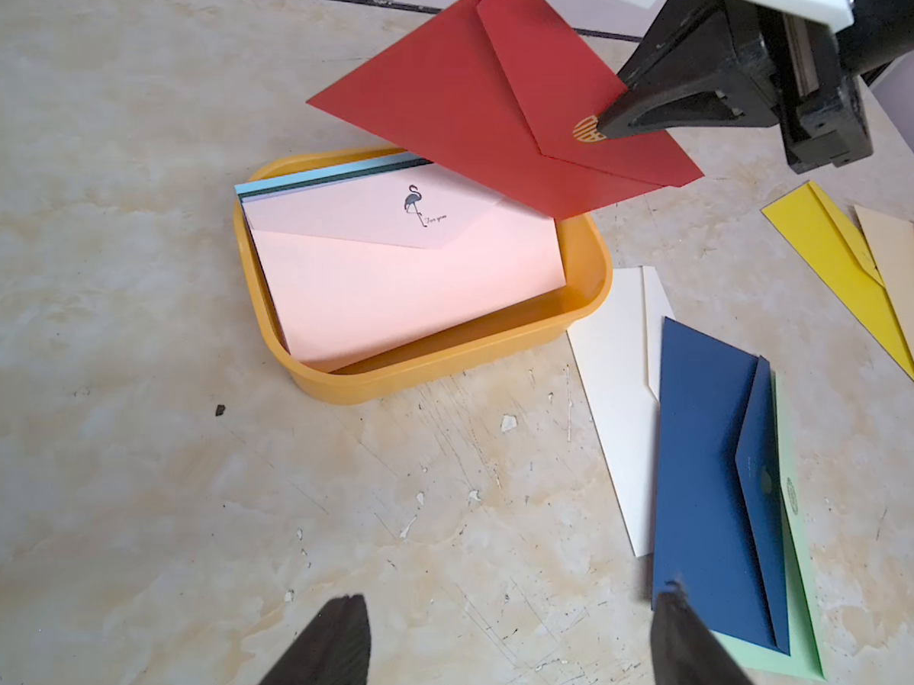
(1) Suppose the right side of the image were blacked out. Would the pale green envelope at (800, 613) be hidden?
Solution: Yes.
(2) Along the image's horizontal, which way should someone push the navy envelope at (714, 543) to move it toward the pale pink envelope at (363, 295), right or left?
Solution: Left.
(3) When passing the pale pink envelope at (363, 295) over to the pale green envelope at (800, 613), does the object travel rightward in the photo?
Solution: Yes.
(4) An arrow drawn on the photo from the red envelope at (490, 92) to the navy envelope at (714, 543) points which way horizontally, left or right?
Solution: Right.
